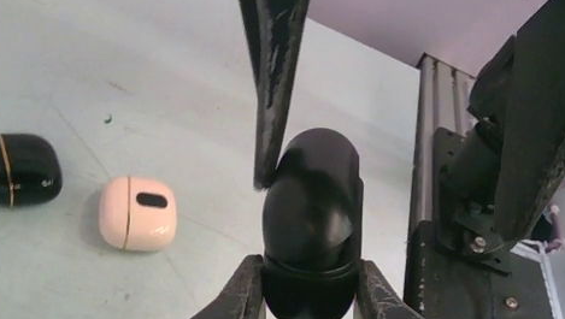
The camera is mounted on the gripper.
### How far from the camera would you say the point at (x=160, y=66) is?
Roughly 49.0 centimeters.

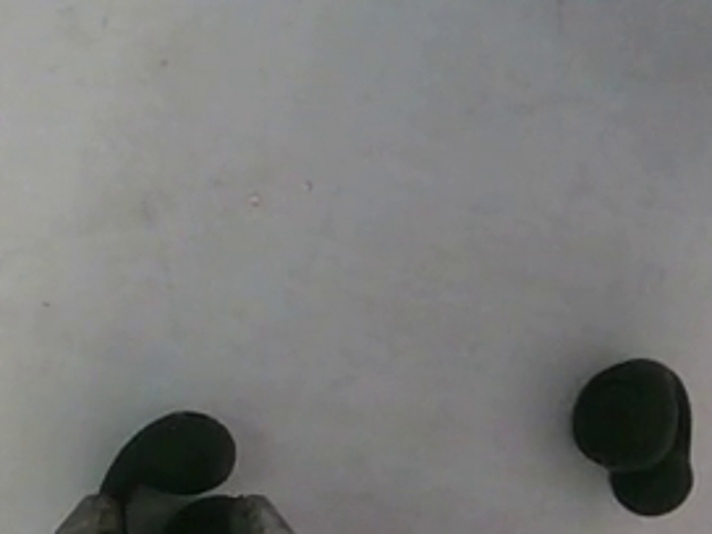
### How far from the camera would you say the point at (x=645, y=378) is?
Roughly 19.3 centimeters.

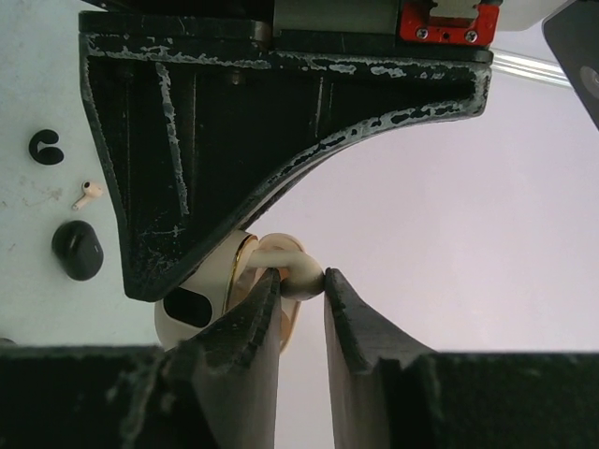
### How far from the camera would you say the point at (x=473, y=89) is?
Roughly 8.4 centimeters.

